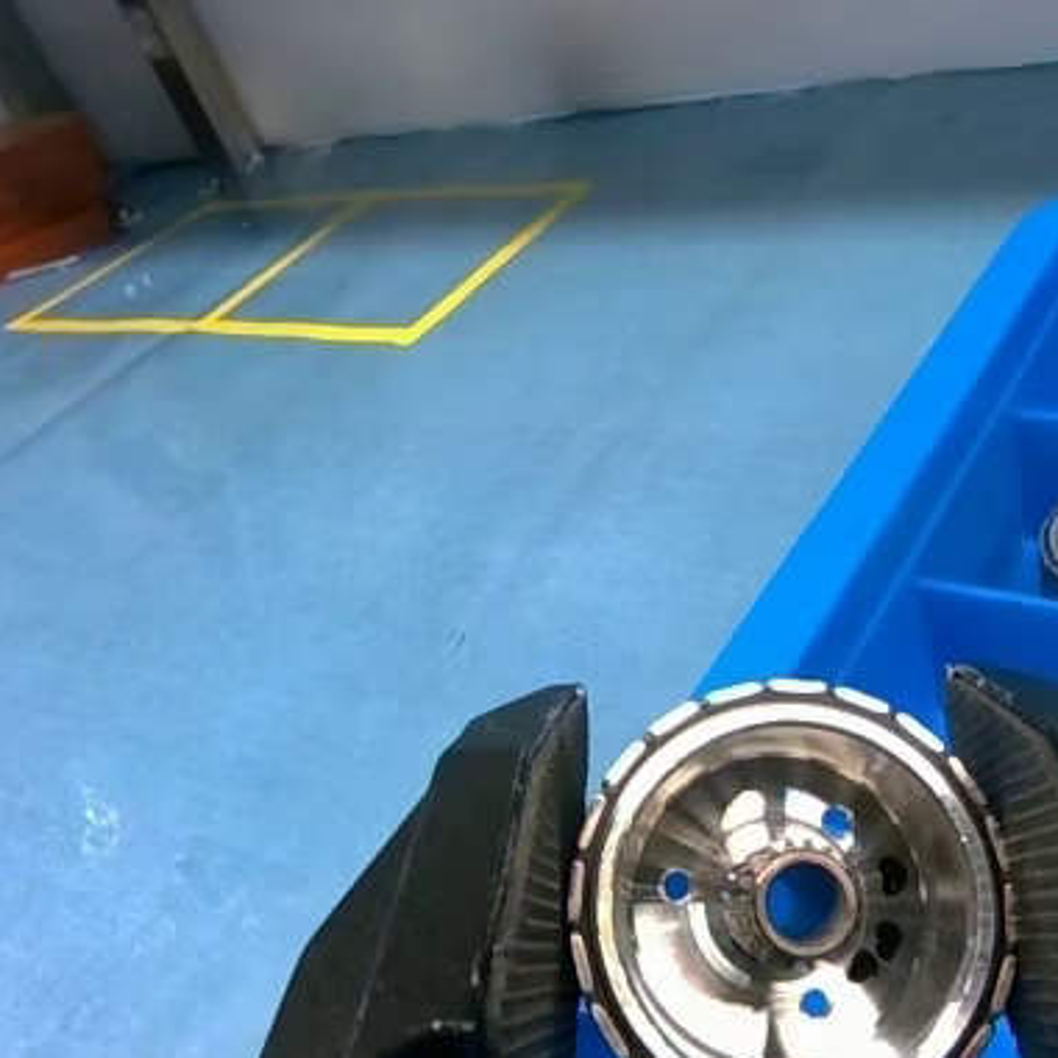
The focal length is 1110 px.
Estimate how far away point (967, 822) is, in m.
0.088
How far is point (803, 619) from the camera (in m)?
0.167
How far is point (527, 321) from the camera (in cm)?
49.9
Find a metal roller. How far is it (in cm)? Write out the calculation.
Location: (750, 1003)
Opposite edges: (571, 945), (1007, 887)
Span in the image = √((1007 − 571)² + (945 − 887)²) = 440 px
Physical span ≈ 3.5 cm
Distance = focal length × physical span ÷ span in the image = 1110 × 3.5 ÷ 440 = 8.8 cm
